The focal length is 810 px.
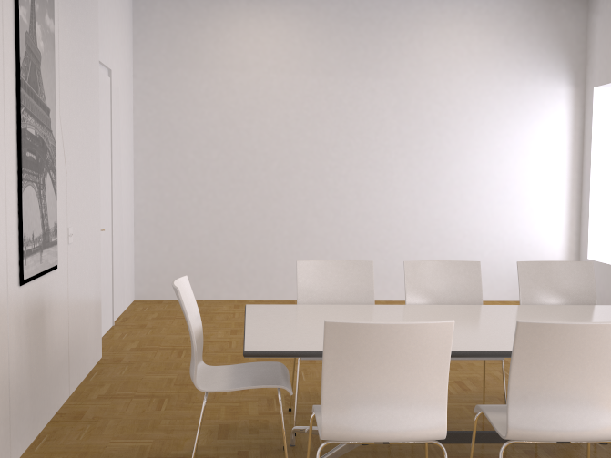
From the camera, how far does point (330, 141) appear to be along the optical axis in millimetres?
9294

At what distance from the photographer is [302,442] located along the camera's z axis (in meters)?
4.39

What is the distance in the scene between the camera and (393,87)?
9300 mm

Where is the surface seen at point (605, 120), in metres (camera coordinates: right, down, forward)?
(3.37, -1.22, 9.26)

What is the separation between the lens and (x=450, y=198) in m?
9.43

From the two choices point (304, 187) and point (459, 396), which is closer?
point (459, 396)

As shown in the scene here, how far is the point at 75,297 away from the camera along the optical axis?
535 centimetres

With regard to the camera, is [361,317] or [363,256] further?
[363,256]

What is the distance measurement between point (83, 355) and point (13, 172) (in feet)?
6.74

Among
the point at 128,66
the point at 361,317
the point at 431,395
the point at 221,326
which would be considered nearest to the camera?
the point at 431,395

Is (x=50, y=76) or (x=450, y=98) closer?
(x=50, y=76)

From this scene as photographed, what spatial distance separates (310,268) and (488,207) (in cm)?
500

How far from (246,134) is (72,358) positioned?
448 centimetres

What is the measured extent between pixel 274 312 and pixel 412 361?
1408 mm

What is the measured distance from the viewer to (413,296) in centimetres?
495

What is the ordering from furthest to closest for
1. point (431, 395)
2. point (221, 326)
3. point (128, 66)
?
point (128, 66) > point (221, 326) > point (431, 395)

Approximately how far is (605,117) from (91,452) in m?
7.20

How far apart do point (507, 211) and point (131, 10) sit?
487 centimetres

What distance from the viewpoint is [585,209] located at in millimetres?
9436

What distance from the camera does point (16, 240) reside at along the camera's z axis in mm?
4002

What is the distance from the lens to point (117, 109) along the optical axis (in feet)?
26.5

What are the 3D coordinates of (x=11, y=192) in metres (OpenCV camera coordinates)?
(-1.44, -0.18, 3.91)

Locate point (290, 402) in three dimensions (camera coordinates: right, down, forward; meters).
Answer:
(-0.10, 1.06, 4.94)
